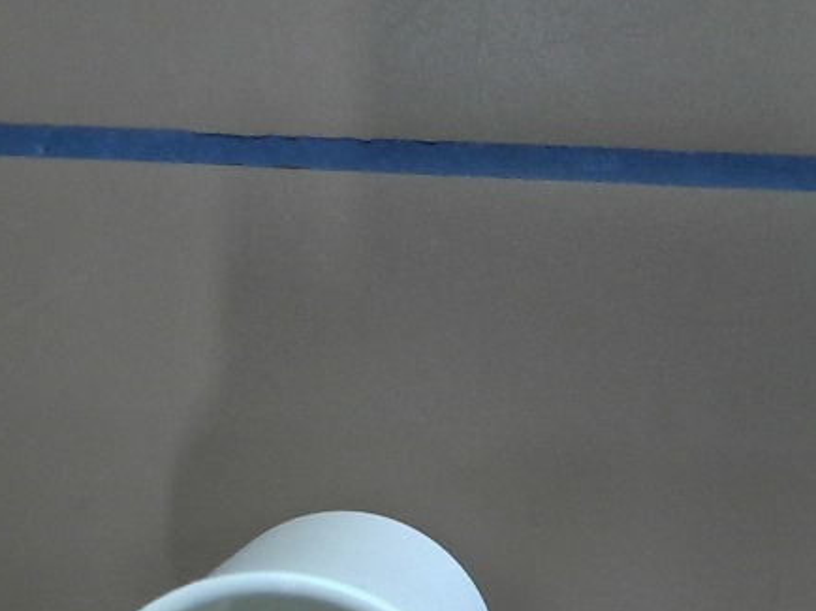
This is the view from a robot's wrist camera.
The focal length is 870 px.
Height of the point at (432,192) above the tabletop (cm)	0
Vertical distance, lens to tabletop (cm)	25
